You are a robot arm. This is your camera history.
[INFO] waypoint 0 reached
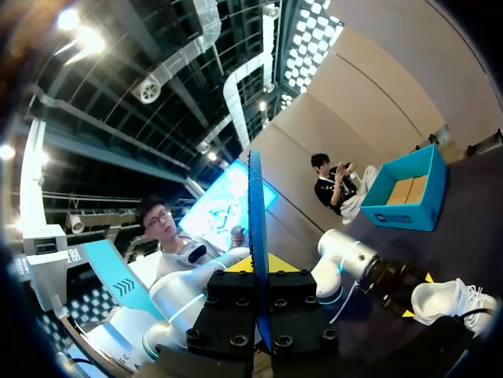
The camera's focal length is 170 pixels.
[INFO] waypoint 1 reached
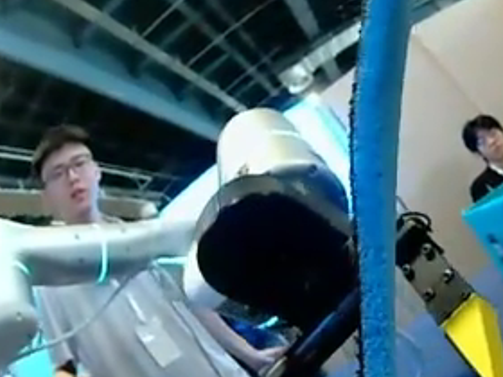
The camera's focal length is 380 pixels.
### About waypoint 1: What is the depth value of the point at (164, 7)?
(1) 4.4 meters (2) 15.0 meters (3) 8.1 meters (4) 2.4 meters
(1)

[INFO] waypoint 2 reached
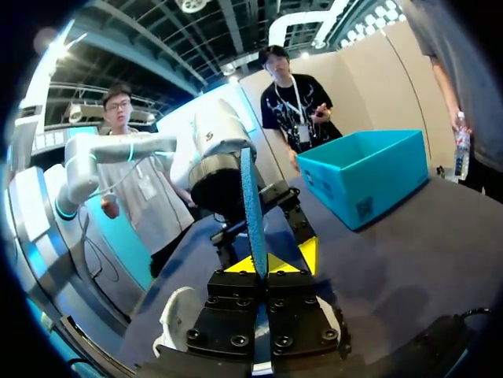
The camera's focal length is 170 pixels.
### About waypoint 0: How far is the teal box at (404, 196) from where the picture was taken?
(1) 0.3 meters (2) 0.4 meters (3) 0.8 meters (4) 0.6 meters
(4)

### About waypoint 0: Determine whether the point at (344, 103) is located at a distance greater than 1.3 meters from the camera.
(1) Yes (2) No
(1)

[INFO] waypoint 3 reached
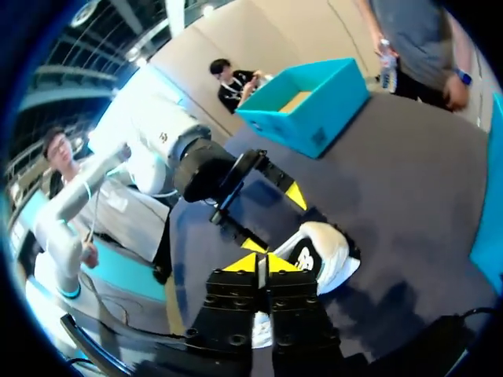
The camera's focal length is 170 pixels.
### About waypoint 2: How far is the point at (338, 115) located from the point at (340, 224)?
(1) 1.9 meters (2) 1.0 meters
(1)

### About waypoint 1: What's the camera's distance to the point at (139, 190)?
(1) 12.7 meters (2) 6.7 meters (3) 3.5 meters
(2)

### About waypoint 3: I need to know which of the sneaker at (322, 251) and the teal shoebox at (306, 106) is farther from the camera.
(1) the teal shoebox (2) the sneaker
(1)

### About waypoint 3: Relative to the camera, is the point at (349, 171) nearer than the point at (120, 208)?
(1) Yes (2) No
(1)

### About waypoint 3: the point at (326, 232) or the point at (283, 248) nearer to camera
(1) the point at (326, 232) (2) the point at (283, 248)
(1)

